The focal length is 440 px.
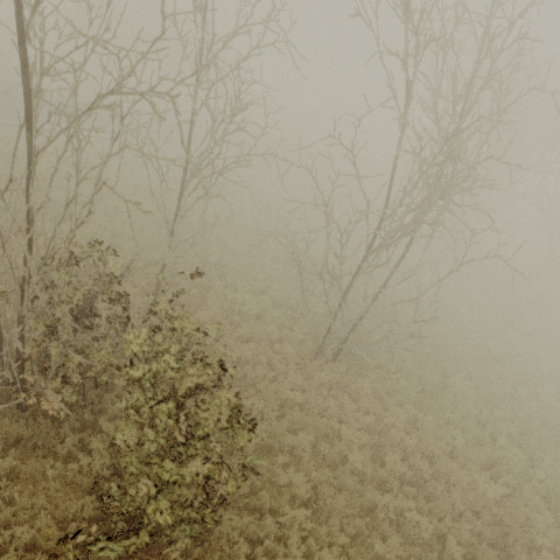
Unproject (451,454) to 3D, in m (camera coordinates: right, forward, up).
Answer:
(4.63, 11.27, -4.72)

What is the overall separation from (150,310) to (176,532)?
305cm

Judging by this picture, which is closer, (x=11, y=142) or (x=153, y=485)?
(x=153, y=485)

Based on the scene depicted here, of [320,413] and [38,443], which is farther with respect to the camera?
[320,413]

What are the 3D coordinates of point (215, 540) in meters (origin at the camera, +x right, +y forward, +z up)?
(-1.06, 6.82, -4.29)

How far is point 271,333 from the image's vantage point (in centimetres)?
1277

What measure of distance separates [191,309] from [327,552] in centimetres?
741

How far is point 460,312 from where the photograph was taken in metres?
20.5

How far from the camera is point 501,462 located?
36.5 feet

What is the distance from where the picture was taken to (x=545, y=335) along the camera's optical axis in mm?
21321

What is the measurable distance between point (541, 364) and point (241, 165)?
15.3 meters

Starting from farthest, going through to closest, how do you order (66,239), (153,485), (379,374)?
(379,374)
(66,239)
(153,485)

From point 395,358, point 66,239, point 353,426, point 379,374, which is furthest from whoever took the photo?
point 395,358

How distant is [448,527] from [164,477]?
285 inches

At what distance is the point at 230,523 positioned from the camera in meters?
6.89

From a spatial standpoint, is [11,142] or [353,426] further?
[11,142]

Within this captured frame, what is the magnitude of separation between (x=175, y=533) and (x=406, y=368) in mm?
9613

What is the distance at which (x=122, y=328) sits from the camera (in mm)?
7445

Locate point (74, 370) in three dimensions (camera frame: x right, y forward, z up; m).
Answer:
(-3.37, 7.14, -1.52)

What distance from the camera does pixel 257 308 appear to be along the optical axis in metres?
13.1

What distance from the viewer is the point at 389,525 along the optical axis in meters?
8.56

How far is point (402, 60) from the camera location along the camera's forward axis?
29.8ft
